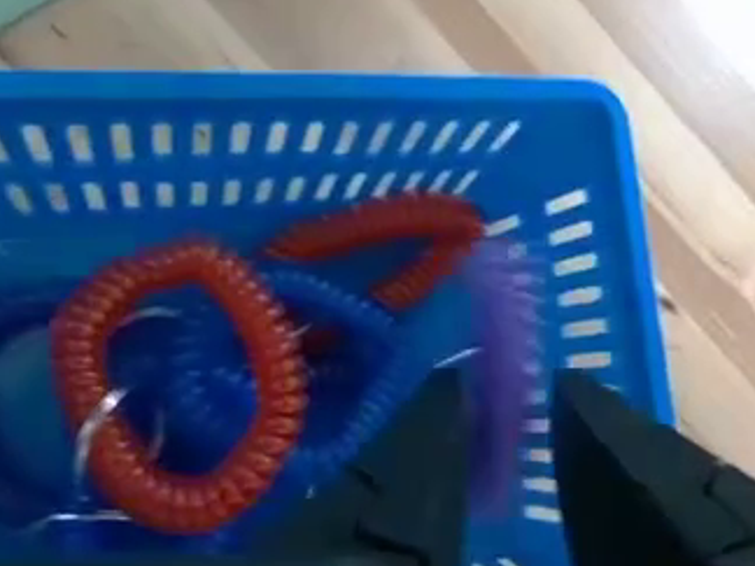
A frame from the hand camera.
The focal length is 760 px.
**Question:** How far to the side of the end effector does the red coil at [178, 501] lie?
**Answer:** Left: 2.3 in.

**Question:** Along the approach axis only, how far from the fingertips to the red coil at [178, 501]?
**Answer:** 0.6 in.

**Question:** Tell me whether the red coil at [178, 501] is above or below the gripper axis in the wrist view, and how far.
**Answer:** Down: 1.2 in.

